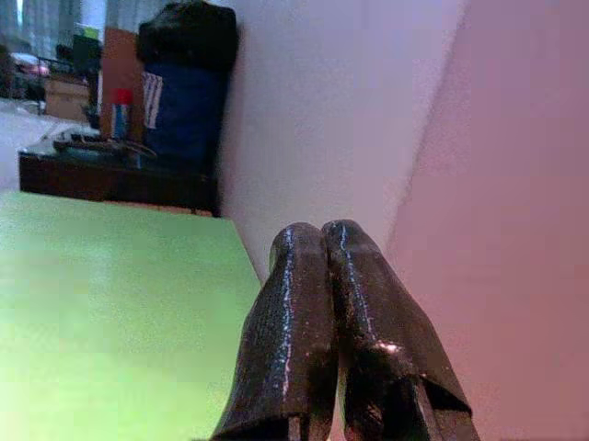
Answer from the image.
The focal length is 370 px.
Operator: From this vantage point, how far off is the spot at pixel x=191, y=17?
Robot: 1088 millimetres
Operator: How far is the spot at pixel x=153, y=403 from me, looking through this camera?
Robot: 359 millimetres
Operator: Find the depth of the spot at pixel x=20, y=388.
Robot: 339 millimetres
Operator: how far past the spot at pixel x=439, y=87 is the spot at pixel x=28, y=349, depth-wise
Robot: 130 millimetres
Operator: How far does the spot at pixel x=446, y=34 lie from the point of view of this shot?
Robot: 245 millimetres
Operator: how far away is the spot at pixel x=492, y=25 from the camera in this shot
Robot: 234 millimetres
